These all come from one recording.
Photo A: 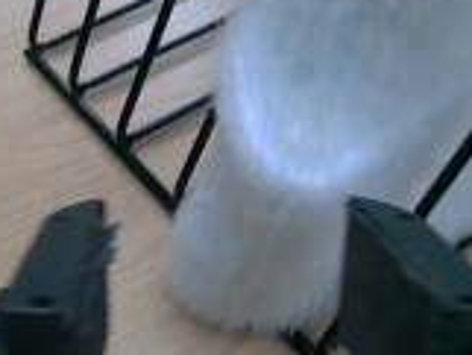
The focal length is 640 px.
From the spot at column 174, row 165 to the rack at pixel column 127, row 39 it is 7.0 centimeters.
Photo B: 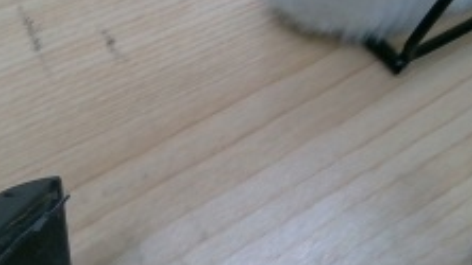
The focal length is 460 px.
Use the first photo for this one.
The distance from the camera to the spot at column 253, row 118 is 14.5 centimeters.
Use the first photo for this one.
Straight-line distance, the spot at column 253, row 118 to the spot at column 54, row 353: 8.5 centimeters.
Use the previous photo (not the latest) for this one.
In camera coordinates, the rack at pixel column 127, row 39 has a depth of 25.5 centimeters.
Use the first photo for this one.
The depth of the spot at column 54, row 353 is 7.0 centimeters.
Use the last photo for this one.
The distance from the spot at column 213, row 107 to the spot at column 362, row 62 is 4.7 centimeters.
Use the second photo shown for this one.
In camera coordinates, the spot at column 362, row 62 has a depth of 14.3 centimeters.
